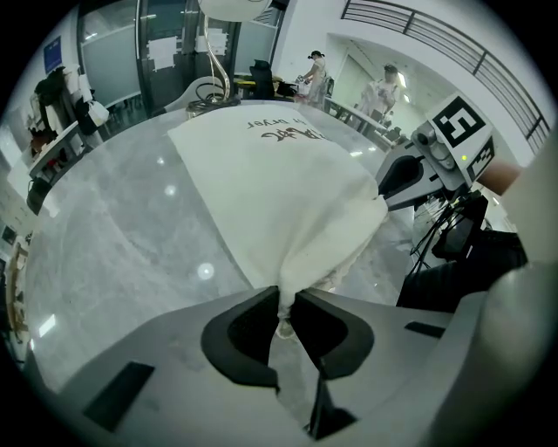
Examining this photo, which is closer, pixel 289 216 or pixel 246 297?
pixel 246 297

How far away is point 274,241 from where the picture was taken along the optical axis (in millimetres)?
113

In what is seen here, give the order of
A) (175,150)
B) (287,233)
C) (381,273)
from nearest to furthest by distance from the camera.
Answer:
(287,233) → (381,273) → (175,150)

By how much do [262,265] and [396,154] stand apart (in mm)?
248

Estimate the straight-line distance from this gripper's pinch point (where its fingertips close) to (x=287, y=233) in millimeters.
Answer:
45

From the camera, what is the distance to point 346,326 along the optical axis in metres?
0.048

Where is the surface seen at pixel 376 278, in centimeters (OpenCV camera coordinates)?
(11.8, 7.0, 13.9)

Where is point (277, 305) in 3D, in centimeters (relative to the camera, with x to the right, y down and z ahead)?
(-0.4, 6.4, 9.4)

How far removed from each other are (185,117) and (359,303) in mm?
480

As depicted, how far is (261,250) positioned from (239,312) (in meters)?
0.059

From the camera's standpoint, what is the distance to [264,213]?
114mm

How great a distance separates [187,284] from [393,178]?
0.292 metres

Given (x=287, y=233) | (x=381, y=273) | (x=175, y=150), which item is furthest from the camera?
(x=175, y=150)

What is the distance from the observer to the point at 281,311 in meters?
0.094

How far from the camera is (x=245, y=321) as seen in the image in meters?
0.060

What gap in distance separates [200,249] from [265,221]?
68 millimetres

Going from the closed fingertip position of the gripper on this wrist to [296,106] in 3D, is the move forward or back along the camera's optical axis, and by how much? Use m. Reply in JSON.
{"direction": "forward", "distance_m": 0.365}

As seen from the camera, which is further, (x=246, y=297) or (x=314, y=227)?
(x=314, y=227)

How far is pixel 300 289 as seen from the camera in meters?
0.097

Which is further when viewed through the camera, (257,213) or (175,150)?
(175,150)

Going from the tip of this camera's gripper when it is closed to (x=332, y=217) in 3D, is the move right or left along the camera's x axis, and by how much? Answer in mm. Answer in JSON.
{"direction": "right", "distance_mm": 39}

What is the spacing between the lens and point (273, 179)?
4.48 inches

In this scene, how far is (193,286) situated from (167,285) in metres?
0.025

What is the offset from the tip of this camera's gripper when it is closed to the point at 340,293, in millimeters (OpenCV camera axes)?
(52, 20, 11)

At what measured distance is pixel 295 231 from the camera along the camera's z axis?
112mm

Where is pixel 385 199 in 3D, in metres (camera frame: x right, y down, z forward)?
(0.154, -0.036, 0.166)

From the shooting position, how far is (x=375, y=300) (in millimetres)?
124
